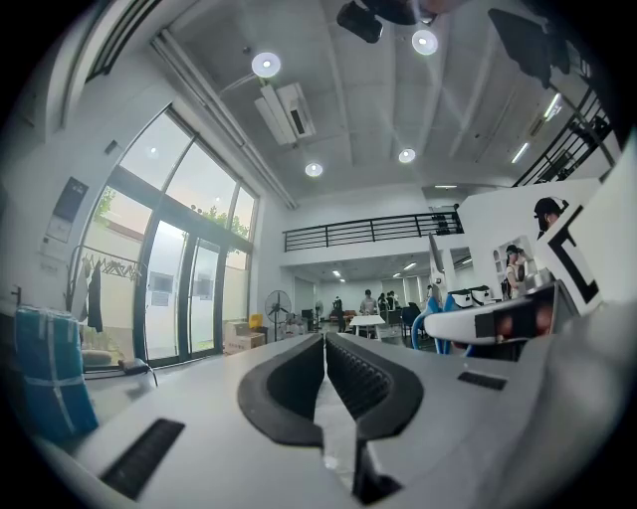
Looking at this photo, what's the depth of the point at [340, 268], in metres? about 5.309 metres
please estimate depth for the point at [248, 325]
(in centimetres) about 280.2 centimetres
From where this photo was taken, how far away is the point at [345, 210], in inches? about 184.1 inches
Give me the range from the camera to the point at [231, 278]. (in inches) about 122.9 inches
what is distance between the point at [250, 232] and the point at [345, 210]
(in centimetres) about 298.2 centimetres
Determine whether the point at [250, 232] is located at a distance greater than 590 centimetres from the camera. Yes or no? no
